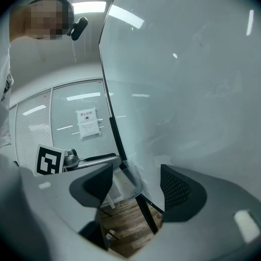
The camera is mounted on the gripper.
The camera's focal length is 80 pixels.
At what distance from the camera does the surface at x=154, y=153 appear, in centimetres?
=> 12.5 centimetres
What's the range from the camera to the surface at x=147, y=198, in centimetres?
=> 20.2 centimetres
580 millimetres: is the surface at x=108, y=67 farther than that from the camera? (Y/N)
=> N
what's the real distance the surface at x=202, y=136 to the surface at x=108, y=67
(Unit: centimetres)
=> 33.1 centimetres
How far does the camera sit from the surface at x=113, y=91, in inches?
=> 9.4 inches
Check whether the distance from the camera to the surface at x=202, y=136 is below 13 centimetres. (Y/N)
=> Y
